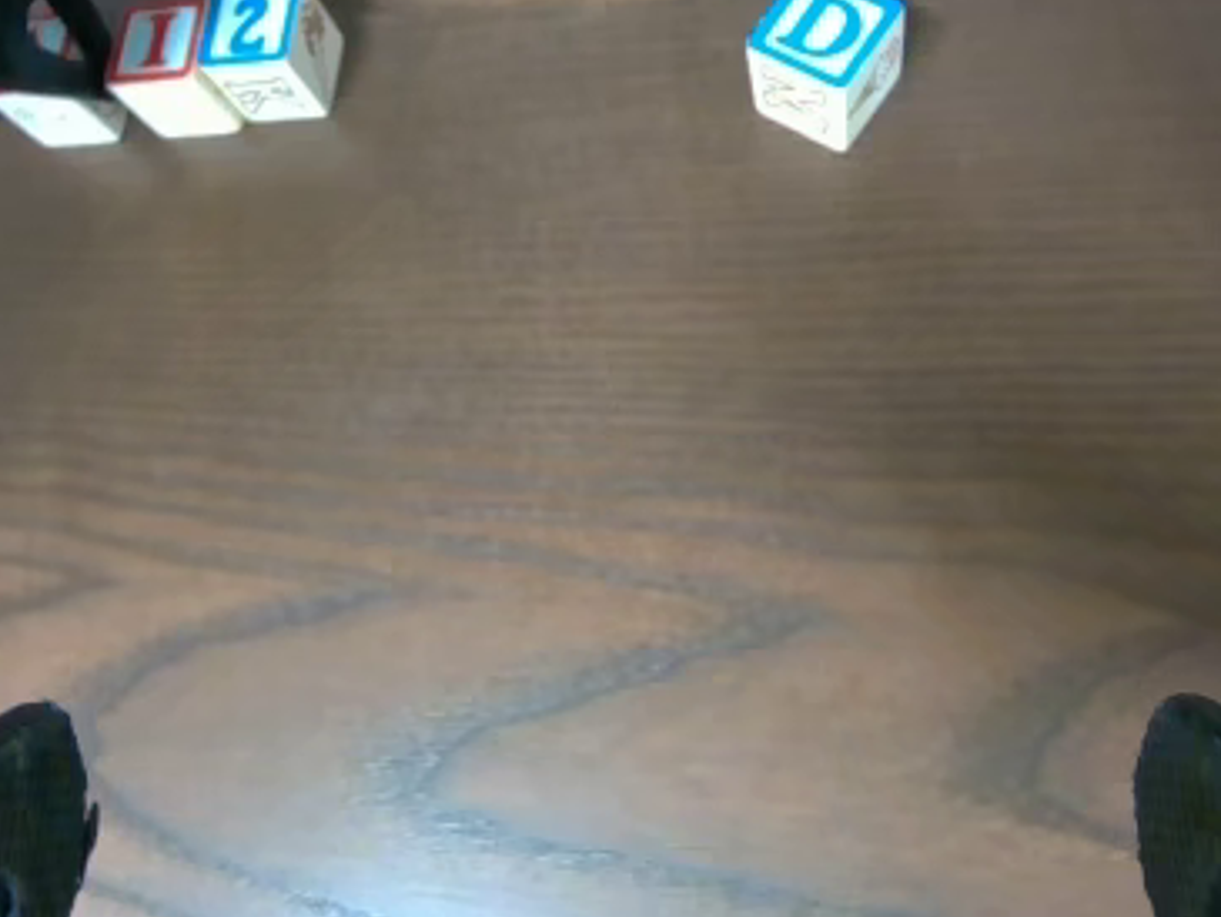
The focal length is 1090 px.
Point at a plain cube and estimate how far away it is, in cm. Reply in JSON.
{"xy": [155, 81], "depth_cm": 31.4}
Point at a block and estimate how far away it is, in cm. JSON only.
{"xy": [824, 45], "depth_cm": 27.1}
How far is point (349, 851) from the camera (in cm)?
26.3
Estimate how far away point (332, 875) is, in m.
0.262
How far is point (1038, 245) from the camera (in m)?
0.274
